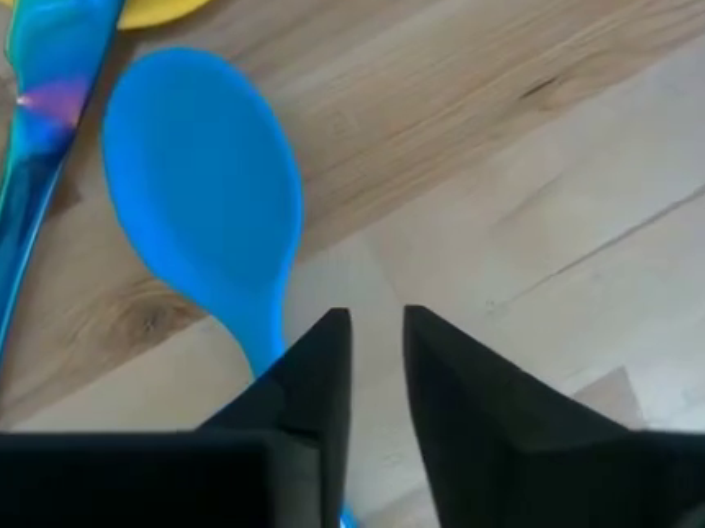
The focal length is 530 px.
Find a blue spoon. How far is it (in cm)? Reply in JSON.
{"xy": [205, 185], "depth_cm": 12.3}
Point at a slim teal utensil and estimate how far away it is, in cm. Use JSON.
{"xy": [35, 170], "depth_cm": 12.2}
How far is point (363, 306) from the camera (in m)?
0.151
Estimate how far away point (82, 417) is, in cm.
14.6
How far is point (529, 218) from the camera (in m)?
0.153
